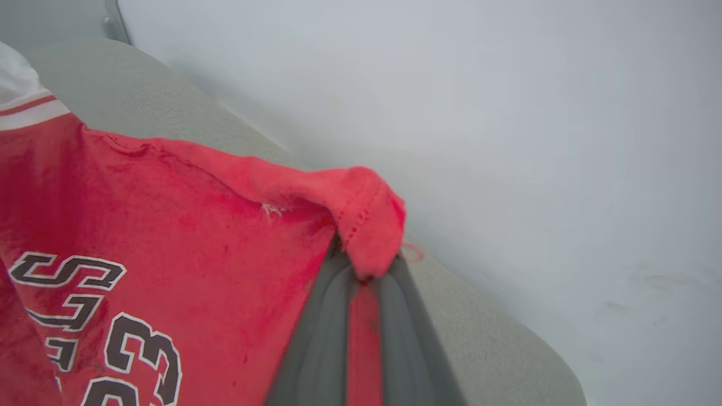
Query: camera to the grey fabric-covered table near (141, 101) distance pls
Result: I'd say 44.9 cm.
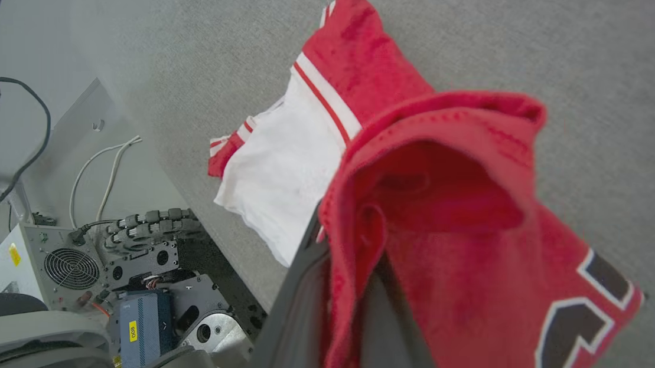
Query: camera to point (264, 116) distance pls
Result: I'd say 23.1 cm.
